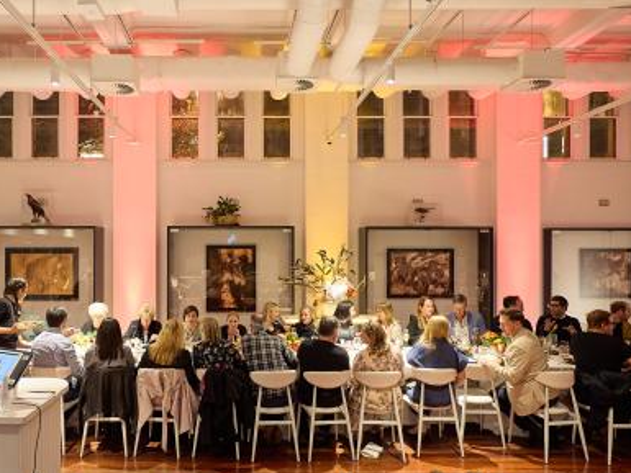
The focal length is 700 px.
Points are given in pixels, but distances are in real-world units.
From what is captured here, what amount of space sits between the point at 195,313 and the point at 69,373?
204 cm

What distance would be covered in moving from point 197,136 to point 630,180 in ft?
21.6

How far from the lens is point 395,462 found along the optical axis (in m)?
6.05

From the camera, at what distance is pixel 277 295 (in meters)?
10.6

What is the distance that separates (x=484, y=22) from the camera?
9220 millimetres

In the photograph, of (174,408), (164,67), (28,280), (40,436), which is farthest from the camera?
(28,280)

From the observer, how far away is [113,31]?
765cm

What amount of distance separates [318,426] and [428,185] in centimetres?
525

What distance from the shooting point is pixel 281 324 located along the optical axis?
8.27 m

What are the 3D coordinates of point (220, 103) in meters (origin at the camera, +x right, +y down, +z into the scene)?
(-1.46, -2.02, 10.58)

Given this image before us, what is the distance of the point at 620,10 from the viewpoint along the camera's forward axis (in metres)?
7.69

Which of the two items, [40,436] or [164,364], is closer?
[40,436]

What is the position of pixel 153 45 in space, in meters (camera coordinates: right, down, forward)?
(-2.28, -2.68, 9.62)

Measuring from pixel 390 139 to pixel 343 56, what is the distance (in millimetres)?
3775

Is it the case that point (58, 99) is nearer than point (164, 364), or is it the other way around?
point (164, 364)

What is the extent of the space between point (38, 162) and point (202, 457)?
244 inches

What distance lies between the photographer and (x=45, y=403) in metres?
3.15

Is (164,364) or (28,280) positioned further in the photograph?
(28,280)

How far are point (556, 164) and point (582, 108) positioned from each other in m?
0.91

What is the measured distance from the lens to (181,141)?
10560mm

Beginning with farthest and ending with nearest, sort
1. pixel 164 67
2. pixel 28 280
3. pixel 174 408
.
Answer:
pixel 28 280
pixel 164 67
pixel 174 408

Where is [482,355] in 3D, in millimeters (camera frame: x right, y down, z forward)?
(1575, 1143, 6990)

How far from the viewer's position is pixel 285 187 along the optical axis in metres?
10.7
